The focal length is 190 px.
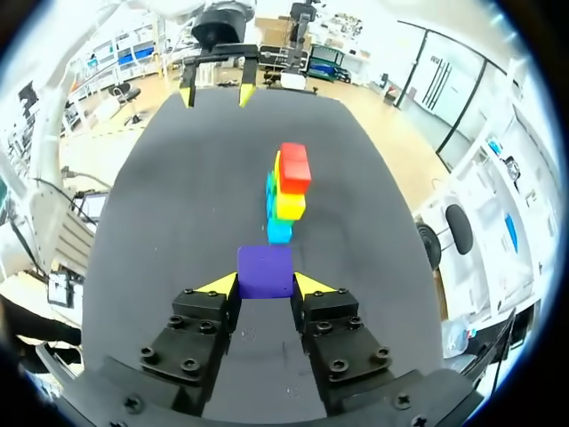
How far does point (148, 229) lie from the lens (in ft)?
0.870

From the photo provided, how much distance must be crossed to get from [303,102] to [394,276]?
587mm

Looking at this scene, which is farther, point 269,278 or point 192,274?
point 192,274

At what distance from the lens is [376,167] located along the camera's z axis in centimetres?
42.8

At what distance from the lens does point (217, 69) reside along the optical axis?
2549mm

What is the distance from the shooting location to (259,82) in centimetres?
260.9

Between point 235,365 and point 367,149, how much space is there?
56.6 centimetres

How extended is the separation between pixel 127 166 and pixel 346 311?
0.475 meters

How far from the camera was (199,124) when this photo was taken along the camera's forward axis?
43.5 centimetres

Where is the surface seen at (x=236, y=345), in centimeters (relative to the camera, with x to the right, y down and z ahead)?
(-4.8, 18.0, 19.4)

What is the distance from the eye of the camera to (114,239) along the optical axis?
0.792 feet

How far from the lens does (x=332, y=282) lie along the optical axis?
25.9 cm

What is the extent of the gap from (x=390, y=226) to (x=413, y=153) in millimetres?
2637

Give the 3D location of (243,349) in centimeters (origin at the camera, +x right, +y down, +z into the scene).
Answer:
(-3.9, 18.4, 19.2)

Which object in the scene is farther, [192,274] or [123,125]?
[123,125]

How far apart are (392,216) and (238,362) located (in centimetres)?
38.9

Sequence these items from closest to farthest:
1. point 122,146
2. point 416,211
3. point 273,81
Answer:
1. point 416,211
2. point 122,146
3. point 273,81

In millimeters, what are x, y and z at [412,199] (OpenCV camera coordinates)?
(1426, -83, 1529)

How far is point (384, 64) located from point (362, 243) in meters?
5.280

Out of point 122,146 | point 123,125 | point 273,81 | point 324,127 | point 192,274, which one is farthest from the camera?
point 273,81

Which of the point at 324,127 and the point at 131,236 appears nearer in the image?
the point at 131,236

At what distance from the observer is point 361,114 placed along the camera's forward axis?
2414mm

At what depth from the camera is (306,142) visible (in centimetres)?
43.7
